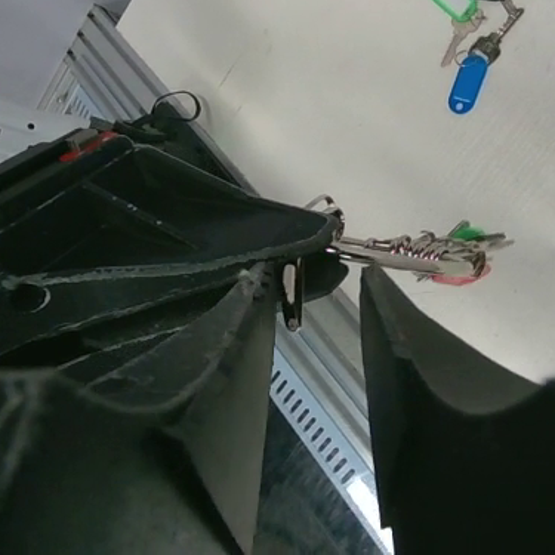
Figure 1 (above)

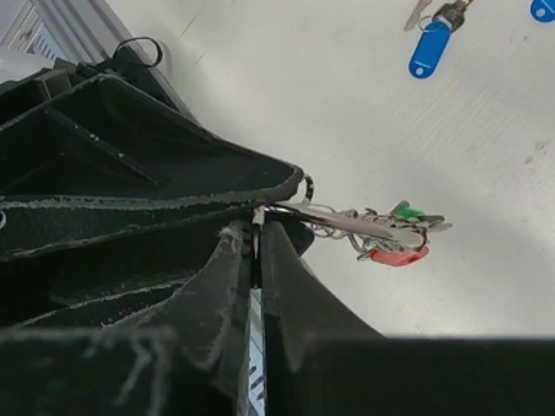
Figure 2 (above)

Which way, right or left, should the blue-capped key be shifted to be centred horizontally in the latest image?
left

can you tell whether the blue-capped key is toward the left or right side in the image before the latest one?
right

